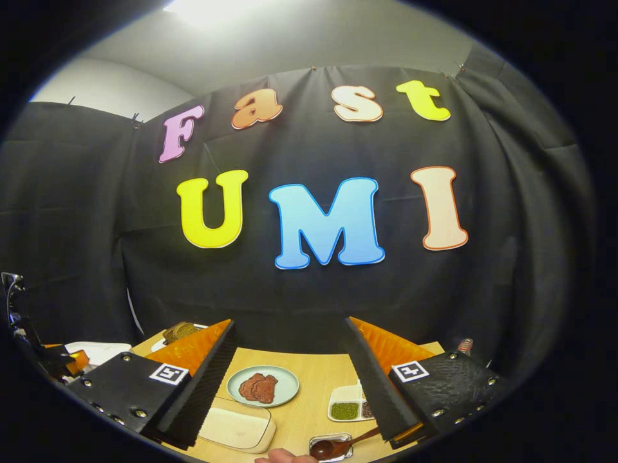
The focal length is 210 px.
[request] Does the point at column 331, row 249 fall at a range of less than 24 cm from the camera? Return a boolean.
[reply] false
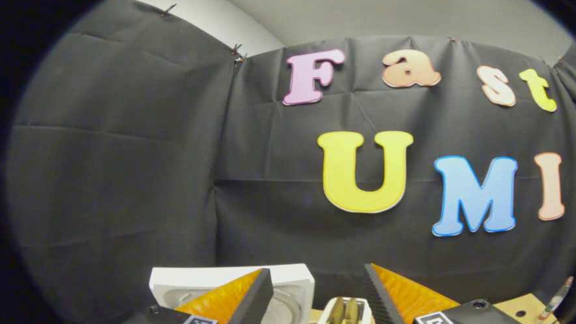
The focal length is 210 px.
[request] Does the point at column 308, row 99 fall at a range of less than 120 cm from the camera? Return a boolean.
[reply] true
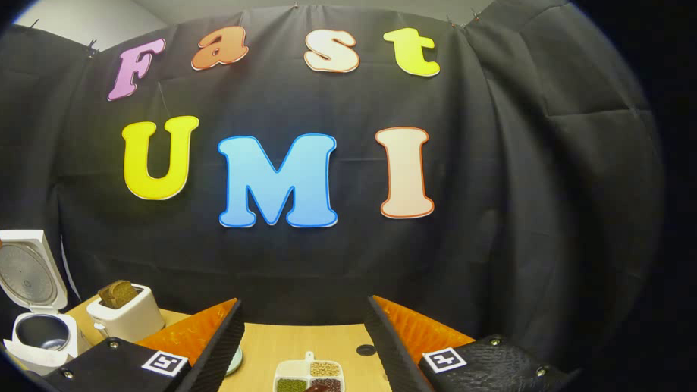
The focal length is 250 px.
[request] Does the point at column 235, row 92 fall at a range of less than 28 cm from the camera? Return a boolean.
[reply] false
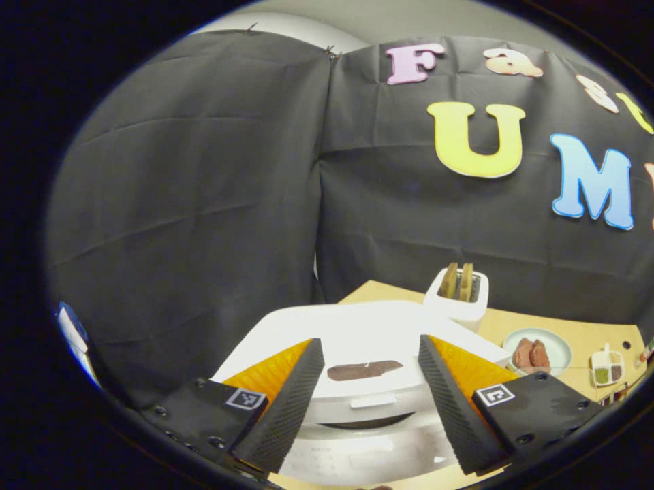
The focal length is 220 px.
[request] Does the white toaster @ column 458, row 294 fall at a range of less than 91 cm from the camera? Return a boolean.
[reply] true
